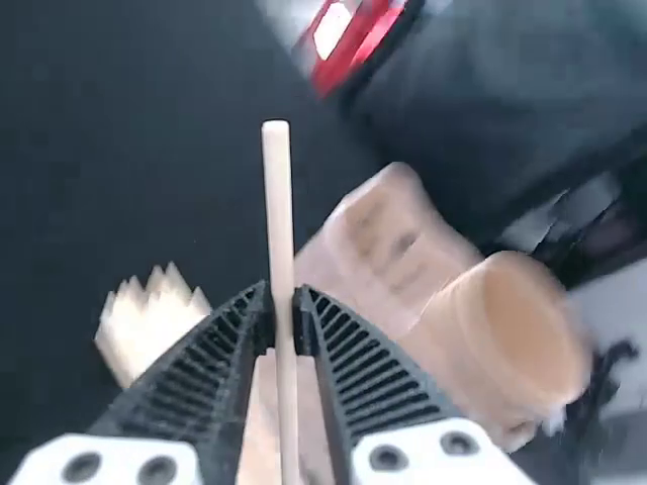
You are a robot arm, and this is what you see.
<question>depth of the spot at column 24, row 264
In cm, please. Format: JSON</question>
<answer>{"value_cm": 31.7}</answer>
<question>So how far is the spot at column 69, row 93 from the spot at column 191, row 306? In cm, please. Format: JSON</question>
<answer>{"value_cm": 22.2}</answer>
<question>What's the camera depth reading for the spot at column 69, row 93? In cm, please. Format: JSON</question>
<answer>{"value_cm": 40.5}</answer>
